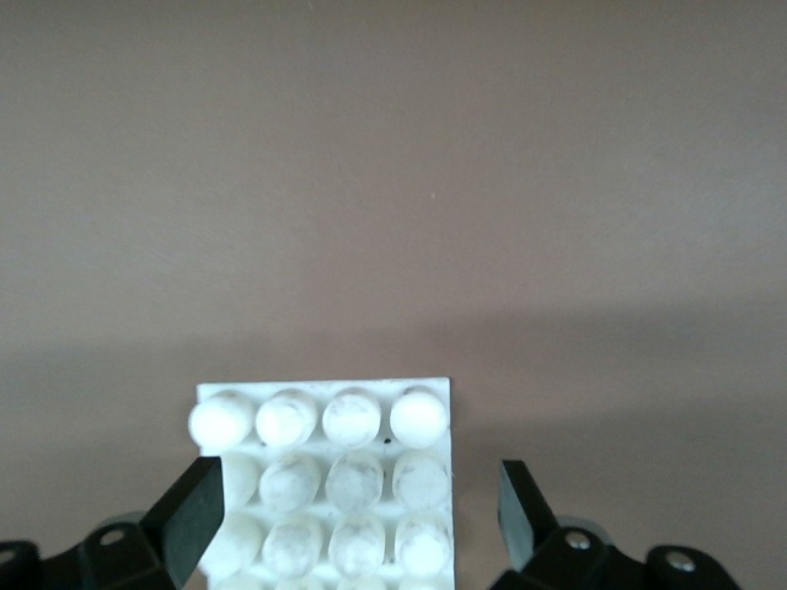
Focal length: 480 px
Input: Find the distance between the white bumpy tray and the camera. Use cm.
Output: 22.3 centimetres
